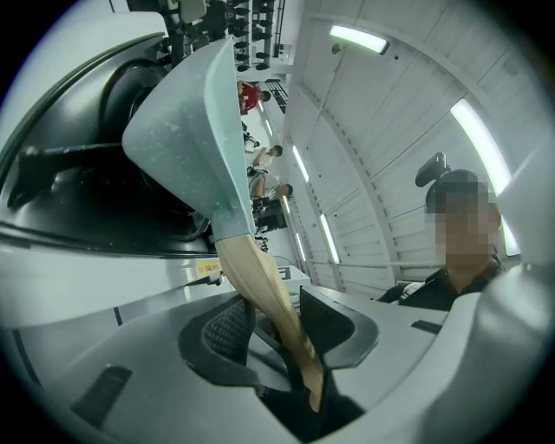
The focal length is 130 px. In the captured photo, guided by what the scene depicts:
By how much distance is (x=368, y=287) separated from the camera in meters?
2.386

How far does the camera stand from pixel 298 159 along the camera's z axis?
347.4cm

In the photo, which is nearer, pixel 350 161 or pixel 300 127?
pixel 350 161

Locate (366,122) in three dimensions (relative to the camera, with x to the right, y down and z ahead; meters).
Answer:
(1.416, -1.624, 1.543)

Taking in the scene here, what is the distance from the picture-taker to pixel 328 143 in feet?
8.605

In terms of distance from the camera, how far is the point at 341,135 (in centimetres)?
209.9

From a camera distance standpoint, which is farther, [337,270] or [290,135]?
[290,135]

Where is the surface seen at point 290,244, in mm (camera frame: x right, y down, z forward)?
(561, 882, 5465)

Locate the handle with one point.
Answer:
(264, 294)

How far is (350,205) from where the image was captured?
2556 millimetres

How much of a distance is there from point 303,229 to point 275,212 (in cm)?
156.1

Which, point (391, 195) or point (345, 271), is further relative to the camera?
point (345, 271)

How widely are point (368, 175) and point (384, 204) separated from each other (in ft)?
1.851

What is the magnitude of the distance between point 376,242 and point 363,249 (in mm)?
419

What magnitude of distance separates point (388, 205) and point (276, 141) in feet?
16.575

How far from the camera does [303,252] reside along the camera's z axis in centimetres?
508.9

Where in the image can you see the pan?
(187,147)

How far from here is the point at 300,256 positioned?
17.450 feet

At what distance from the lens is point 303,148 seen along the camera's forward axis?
3637 mm
